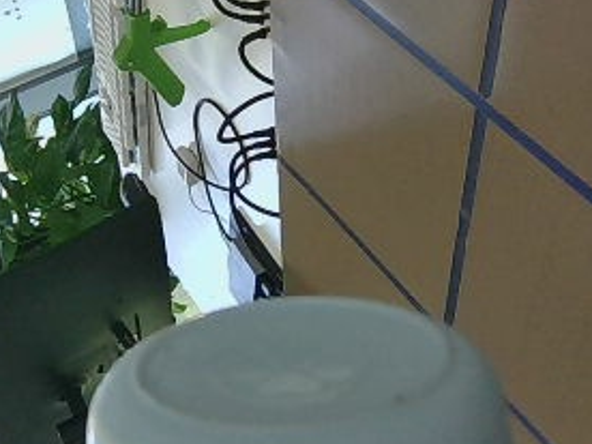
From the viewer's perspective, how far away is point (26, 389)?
3.913 feet

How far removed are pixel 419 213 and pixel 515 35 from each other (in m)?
0.210

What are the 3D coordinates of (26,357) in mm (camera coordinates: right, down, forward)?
(-313, 158, 1151)

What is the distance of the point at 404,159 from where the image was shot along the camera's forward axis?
0.711 metres

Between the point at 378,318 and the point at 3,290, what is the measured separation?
38.15 inches

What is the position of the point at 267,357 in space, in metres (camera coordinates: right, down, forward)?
(-0.004, 0.019, 0.140)

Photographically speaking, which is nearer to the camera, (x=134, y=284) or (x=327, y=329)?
(x=327, y=329)

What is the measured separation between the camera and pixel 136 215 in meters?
1.108

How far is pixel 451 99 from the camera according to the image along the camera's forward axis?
2.051 feet

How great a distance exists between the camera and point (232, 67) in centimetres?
111.1

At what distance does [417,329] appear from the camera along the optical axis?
0.469 feet

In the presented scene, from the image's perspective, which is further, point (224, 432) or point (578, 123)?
point (578, 123)

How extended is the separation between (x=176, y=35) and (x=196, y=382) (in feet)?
3.259

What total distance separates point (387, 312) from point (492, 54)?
1.466 ft

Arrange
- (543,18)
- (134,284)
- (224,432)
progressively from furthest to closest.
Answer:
(134,284) → (543,18) → (224,432)

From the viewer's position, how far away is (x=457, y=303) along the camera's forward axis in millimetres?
742

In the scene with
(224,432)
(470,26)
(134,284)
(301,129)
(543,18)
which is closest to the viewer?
(224,432)

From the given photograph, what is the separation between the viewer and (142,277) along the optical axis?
46.96 inches

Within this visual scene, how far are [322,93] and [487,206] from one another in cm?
18.6

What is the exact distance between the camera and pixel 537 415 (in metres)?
0.715

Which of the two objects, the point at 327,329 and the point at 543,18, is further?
the point at 543,18

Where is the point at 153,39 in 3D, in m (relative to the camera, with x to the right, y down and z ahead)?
(-0.155, -0.199, 1.071)
